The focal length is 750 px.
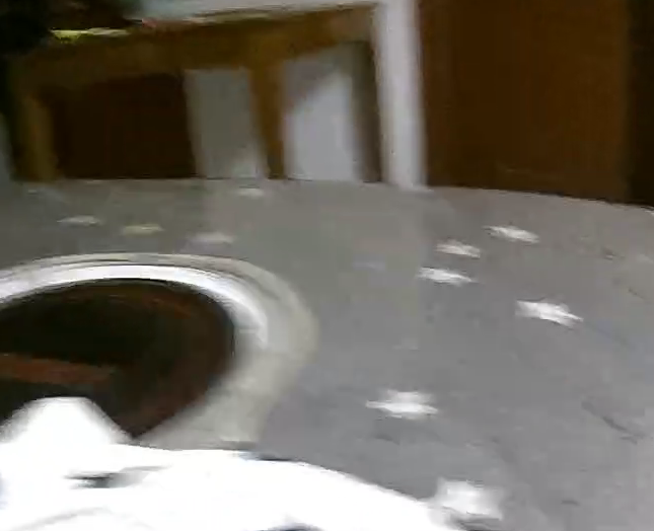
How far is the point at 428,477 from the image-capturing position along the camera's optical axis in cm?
27.2

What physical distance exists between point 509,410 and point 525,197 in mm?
310

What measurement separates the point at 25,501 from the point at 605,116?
2255mm

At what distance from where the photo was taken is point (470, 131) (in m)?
2.357

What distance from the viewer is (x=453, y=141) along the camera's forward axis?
2293 millimetres

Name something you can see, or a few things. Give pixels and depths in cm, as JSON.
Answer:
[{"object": "cooktop", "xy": [41, 370], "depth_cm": 38.7}]

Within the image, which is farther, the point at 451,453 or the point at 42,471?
the point at 451,453

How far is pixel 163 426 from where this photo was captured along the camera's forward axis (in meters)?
0.326

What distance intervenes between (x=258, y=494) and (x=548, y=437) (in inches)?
5.46

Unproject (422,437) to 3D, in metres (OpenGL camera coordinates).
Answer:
(0.039, -0.069, -0.298)

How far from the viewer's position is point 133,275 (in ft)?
1.632

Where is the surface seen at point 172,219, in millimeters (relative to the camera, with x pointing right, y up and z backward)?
(-122, 39, -596)

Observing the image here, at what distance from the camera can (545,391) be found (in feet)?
1.065

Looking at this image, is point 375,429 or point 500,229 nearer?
point 375,429

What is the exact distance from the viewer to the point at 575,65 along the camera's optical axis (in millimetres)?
2175

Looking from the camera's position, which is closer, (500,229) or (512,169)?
(500,229)

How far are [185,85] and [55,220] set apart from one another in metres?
1.979

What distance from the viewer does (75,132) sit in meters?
2.773
